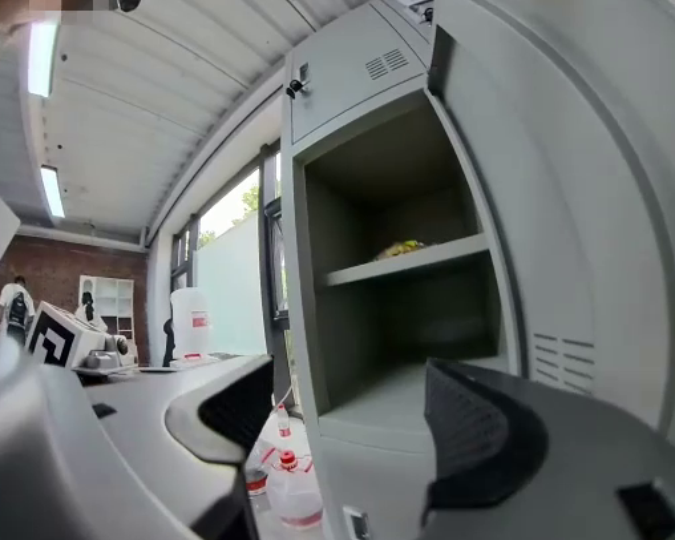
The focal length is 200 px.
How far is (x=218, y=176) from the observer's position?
1.87m

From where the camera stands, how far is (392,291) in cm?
61.6

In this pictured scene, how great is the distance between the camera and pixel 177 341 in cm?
109.3

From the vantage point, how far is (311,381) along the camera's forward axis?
0.864ft

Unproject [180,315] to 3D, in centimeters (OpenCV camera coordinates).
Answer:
(-103.0, 30.7, 111.8)

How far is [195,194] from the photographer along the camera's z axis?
6.808 ft

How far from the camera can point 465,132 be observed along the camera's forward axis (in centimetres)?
17.3

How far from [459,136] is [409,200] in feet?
1.38

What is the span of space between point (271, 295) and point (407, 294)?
3.358 ft

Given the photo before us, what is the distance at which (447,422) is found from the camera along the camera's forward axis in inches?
2.59

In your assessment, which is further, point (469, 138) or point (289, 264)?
point (289, 264)

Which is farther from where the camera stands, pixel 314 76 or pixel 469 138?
pixel 314 76

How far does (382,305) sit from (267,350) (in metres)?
1.03

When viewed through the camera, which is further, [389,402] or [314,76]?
[314,76]

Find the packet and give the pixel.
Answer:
[401,249]

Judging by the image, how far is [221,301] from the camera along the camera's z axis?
190.9cm

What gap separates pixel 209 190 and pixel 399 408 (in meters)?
2.69

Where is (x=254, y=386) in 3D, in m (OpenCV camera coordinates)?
(-0.034, 0.047, 0.072)
